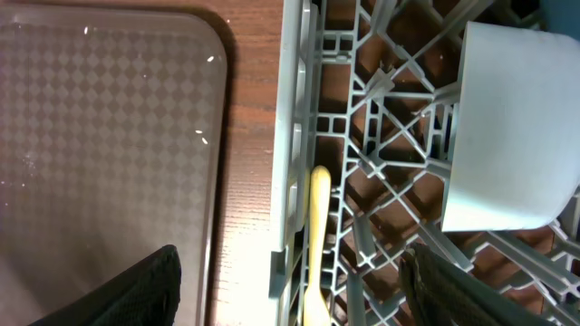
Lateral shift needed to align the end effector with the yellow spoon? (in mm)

Right 22 mm.

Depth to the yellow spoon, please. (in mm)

259 mm.

